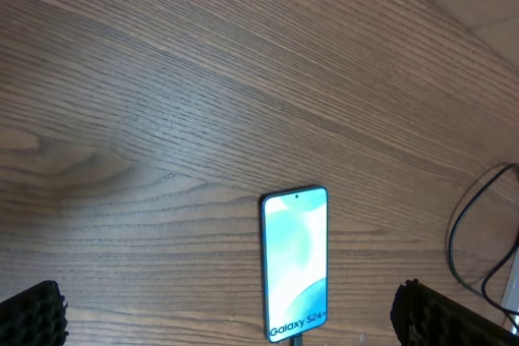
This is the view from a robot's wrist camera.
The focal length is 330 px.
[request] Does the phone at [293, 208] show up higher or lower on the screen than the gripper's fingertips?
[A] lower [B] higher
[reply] [B]
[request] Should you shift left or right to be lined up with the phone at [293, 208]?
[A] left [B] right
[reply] [B]
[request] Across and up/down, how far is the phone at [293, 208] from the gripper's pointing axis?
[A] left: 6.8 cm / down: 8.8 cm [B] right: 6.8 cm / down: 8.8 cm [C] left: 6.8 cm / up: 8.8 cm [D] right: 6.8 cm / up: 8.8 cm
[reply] [B]
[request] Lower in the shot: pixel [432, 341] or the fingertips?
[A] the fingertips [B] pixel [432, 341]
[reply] [B]
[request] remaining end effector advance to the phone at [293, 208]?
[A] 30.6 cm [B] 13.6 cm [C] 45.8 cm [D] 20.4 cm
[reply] [D]
